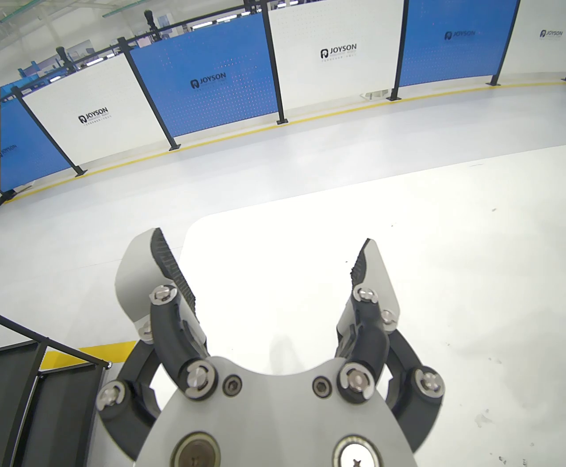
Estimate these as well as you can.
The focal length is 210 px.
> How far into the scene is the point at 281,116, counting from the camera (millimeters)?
2483 mm
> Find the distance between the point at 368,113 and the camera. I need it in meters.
2.371 m
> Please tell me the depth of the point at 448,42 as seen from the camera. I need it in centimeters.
208.7 cm
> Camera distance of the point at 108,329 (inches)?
45.7 in
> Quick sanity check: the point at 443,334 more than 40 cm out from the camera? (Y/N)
N
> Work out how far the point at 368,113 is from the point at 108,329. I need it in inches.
120.4 in
